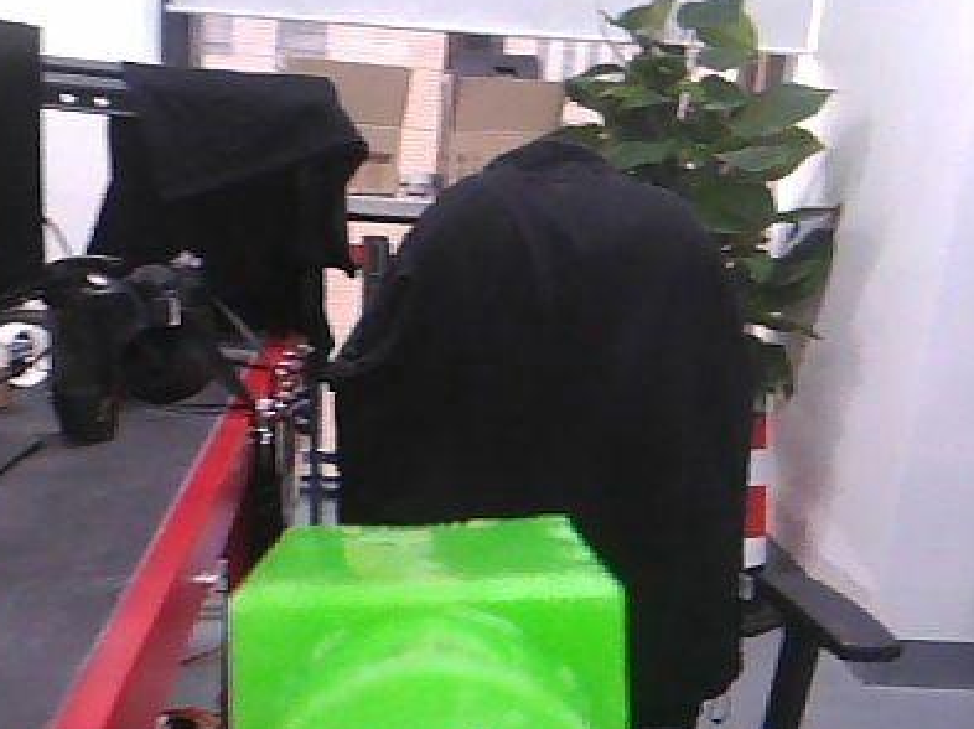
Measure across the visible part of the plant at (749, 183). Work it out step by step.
Physical size ≈ 80.6 cm
Edges: (617, 15), (823, 278)
Apparent size = √((823 - 617)² + (278 - 15)²) = 334 px
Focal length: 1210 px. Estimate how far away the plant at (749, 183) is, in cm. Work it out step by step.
Depth = focal length · physical size / apparent size = 1210 · 80.6 / 334 = 292.0 cm
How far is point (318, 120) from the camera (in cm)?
188.5
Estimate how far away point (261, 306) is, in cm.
206.0
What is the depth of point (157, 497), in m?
1.192
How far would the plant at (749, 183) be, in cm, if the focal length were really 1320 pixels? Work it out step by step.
Depth = focal length · physical size / apparent size = 1320 · 80.6 / 334 = 318.5 cm
